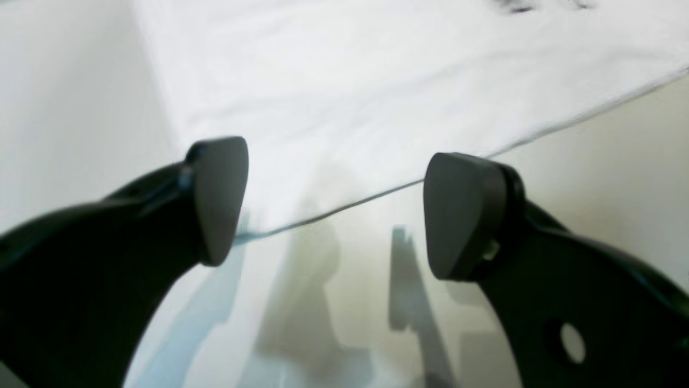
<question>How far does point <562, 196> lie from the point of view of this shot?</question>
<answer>Seen from the camera, point <562, 196> lies at a depth of 0.168m.</answer>
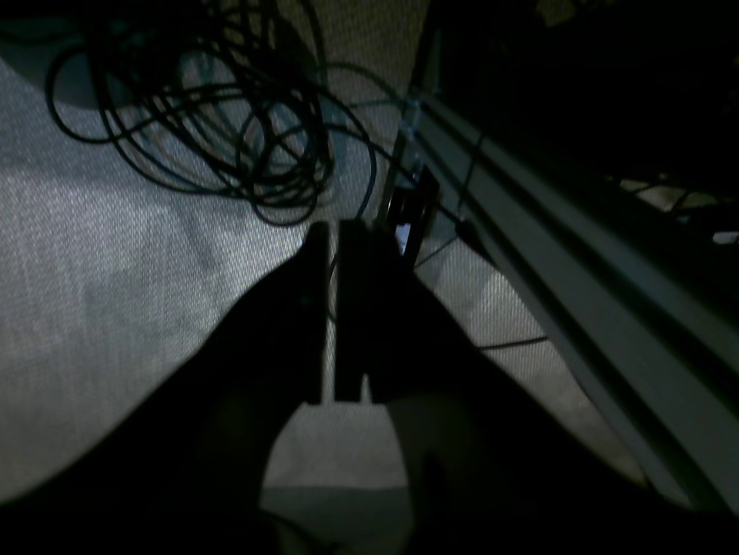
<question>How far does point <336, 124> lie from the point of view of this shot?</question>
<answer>Seen from the camera, point <336, 124> lies at a depth of 0.608m.</answer>
